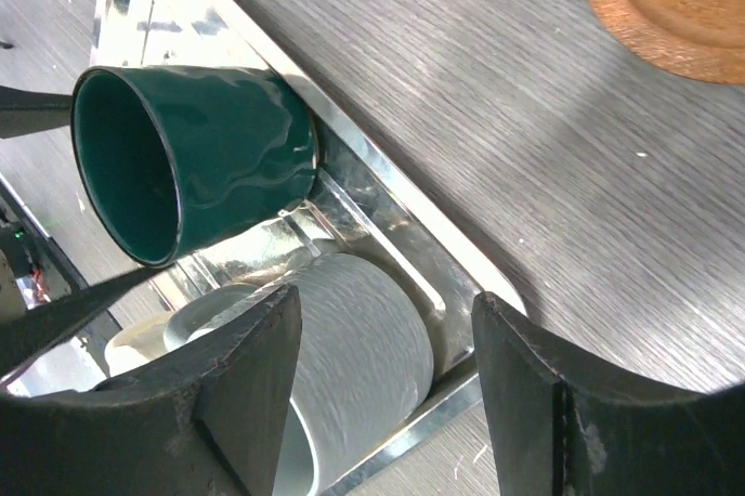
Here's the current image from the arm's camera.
Q1. the dark teal cup at x=195, y=141 broader than 270mm
Reply YES or NO.
A1. NO

Q2. Estimate depth: the dark teal cup at x=195, y=141. Report lengths in millimeters. Roughly is fine. Number only.
A2. 187

